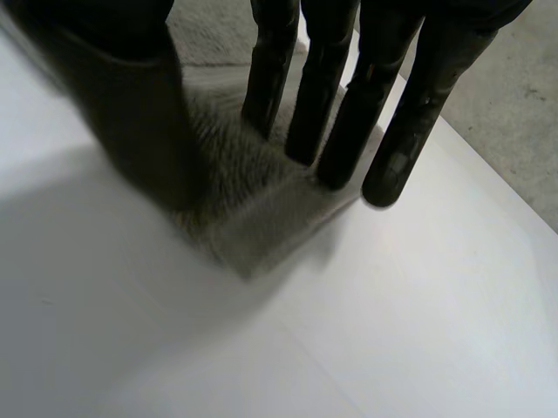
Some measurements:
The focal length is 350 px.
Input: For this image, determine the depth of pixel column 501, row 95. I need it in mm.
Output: 510 mm
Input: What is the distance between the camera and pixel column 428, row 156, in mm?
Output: 407 mm
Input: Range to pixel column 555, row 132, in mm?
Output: 495 mm
